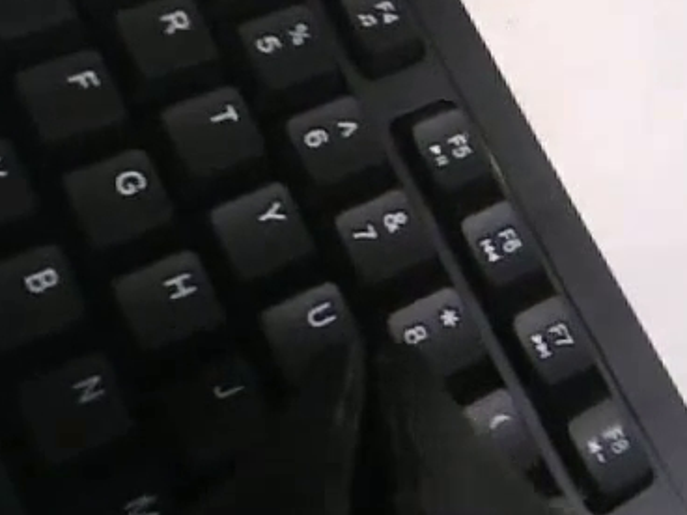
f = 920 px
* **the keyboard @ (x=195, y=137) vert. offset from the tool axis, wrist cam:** 0.029 m up
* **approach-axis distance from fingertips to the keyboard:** 0.050 m
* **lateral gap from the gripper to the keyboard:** 0.028 m left
